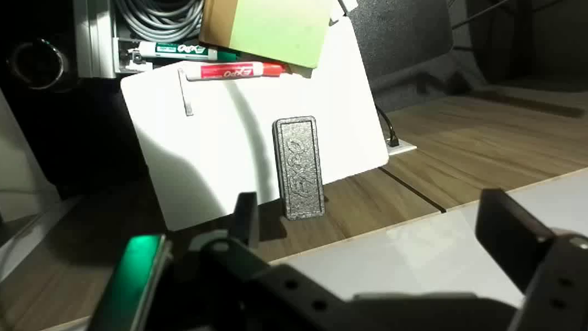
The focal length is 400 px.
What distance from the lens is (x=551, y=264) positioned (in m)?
0.10

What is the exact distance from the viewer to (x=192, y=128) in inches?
20.01

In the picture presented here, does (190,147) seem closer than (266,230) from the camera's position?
Yes

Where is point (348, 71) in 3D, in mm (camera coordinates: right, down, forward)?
(71, -121, 522)

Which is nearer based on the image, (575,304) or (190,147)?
(575,304)

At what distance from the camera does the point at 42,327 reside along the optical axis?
2.303ft

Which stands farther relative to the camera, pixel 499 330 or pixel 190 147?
pixel 190 147

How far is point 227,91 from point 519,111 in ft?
3.36

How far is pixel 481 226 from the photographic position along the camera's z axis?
0.521 feet

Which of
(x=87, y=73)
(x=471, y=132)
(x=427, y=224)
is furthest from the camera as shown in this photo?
(x=471, y=132)

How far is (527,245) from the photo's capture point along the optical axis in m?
0.13

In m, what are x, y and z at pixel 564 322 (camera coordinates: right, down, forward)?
(0.052, 0.030, 0.077)

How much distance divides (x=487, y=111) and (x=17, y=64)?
4.072ft

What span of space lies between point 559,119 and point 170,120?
101.2 cm

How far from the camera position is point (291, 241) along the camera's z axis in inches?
30.66

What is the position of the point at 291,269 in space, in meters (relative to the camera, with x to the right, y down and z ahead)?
(-0.001, 0.025, 0.096)

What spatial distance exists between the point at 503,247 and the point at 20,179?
5.280ft

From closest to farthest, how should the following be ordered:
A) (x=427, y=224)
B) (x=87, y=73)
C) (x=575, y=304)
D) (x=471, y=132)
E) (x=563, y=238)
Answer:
(x=575, y=304) → (x=563, y=238) → (x=87, y=73) → (x=427, y=224) → (x=471, y=132)

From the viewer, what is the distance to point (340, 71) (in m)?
0.52

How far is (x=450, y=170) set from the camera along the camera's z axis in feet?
2.98

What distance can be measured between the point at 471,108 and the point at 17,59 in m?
1.30

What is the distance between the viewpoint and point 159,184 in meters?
0.51

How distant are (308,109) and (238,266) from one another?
0.43 m
